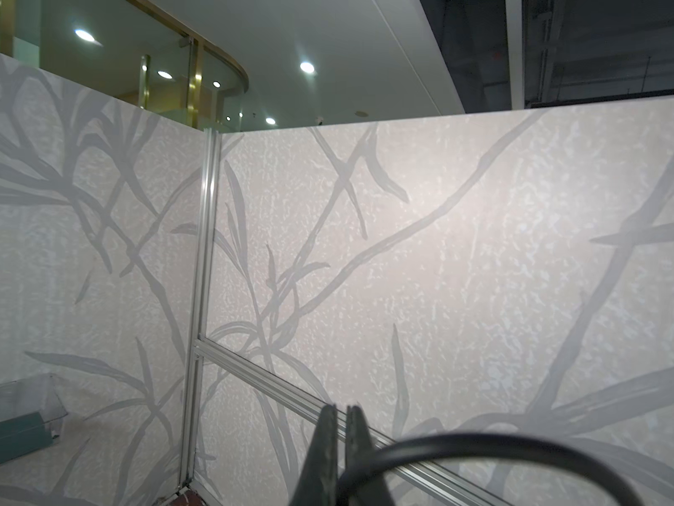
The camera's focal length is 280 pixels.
Question: I want to know how far pixel (266, 169) is from the camera. Round it.
Answer: 69 cm

Question: What is the depth value of pixel (414, 177)? Round it.
Answer: 49 cm

Question: Looking at this photo, what's the depth of pixel (573, 159)? Round it.
Answer: 38 cm

Question: Does pixel (646, 228) appear closer to the camera than pixel (511, 401) in this picture? Reply YES or NO.
Answer: YES

